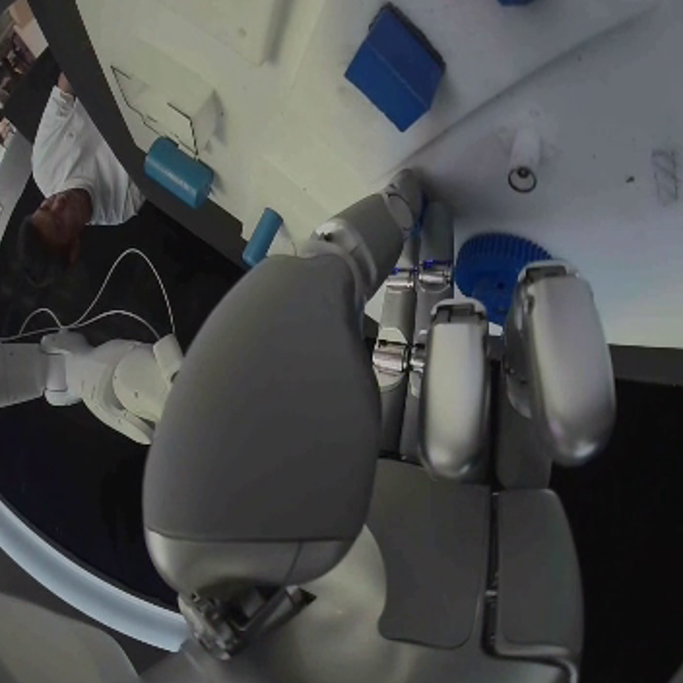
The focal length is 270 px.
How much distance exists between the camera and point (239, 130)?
0.132m

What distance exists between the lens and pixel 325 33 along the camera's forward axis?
0.060 m

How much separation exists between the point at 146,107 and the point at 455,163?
0.615 feet

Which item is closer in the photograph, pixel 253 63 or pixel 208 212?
pixel 253 63

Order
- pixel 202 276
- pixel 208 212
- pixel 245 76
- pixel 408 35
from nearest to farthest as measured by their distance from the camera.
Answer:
pixel 408 35
pixel 245 76
pixel 208 212
pixel 202 276

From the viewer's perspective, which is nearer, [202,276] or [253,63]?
[253,63]

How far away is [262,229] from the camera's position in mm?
179

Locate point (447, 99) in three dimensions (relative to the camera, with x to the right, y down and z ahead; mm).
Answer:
(33, -60, 63)

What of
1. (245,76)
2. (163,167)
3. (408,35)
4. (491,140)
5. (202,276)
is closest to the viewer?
(408,35)

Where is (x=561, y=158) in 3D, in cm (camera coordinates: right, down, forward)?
(7.5, -4.8, 6.0)

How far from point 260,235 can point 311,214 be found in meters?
0.039

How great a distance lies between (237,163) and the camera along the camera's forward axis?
0.546ft

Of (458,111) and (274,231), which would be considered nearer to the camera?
(458,111)

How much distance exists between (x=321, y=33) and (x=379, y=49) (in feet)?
0.098

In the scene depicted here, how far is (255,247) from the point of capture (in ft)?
0.581

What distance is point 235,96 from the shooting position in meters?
0.107

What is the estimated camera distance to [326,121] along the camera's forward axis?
0.096m

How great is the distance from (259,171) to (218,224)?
226 millimetres

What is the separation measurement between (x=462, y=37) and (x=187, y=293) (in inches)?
40.87

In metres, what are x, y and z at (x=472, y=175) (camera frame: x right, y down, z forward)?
(0.054, -0.054, 0.091)

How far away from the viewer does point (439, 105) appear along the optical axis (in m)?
0.067

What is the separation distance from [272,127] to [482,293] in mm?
133

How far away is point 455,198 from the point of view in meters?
0.107
